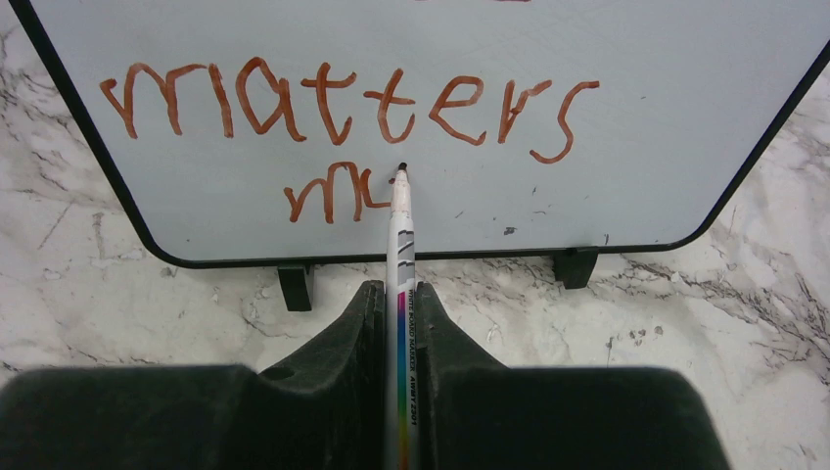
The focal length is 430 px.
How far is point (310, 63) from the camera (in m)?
0.153
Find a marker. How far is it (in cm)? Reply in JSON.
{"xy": [398, 247], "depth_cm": 15.1}
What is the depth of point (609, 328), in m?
0.264
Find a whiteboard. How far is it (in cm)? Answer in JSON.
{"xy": [661, 78], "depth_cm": 17.4}
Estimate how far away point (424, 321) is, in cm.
10.3
